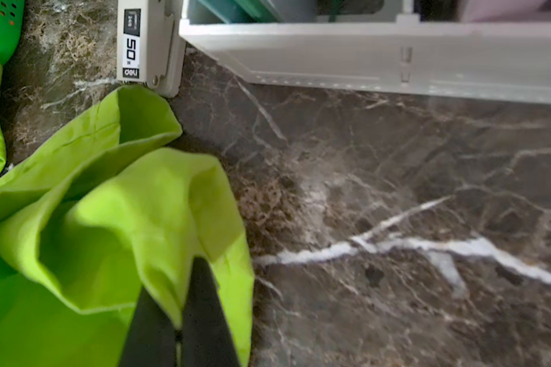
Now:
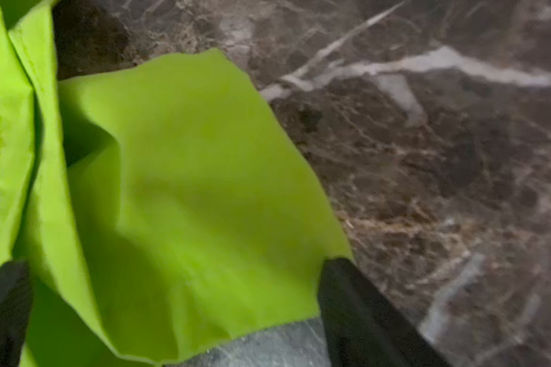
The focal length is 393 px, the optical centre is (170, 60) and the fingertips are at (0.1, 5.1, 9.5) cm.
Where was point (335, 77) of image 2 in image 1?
[394, 245]
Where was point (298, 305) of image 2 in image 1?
out of view
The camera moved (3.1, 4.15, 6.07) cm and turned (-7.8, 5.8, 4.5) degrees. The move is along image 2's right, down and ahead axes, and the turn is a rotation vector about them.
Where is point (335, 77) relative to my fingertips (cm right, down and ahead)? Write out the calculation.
Match in image 1: (394, 245)
Lens distortion: small, but non-square pixels can throw off triangulation
Estimated depth ~ 14.3 cm
Right of the camera = (x - centre x) * depth / focal length = (335 - 170) * 14.3 / 393 = 6.0 cm
Down from the camera = (y - centre y) * depth / focal length = (77 - 60) * 14.3 / 393 = 0.6 cm
From the fingertips = (right, down, depth) - fingertips = (6.0, 0.6, 14.3) - (0.1, 5.1, 9.5) = (5.9, -4.5, 4.8) cm
Between the fingers? no
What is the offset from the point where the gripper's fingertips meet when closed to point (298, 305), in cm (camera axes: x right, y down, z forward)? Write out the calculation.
Match in image 1: out of view, so can't triangulate
Estimated depth ~ 10.2 cm
Right of the camera ~ 3.3 cm
Down from the camera ~ 5.9 cm
From the fingertips = (right, down, depth) - fingertips = (3.3, 5.9, 10.2) - (0.1, 5.1, 9.5) = (3.2, 0.8, 0.7) cm
Between the fingers? maybe
